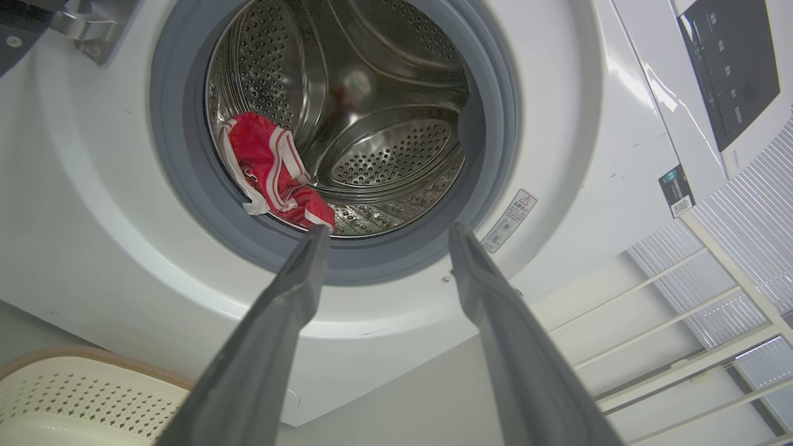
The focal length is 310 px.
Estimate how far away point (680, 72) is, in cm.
25.2
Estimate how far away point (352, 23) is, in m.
0.56
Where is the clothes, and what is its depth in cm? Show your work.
Location: (272, 170)
Edges: (245, 194), (302, 163)
Span in the image = sqrt((302 - 245)^2 + (194 - 163)^2) = 65 px
Physical span: about 8.8 cm
Distance from the camera = focal length * physical span / span in the image = 310 * 8.8 / 65 = 42.0 cm
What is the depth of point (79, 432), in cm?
36.4
